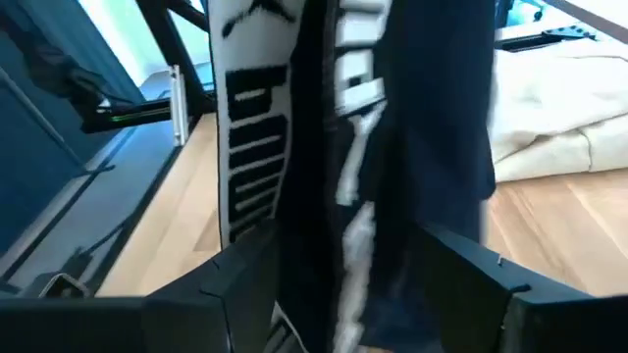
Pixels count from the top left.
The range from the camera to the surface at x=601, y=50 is 393 millimeters.
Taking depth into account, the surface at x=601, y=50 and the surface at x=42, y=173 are 2706 millimeters apart.
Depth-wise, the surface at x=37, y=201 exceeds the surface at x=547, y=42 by 1380 millimeters.
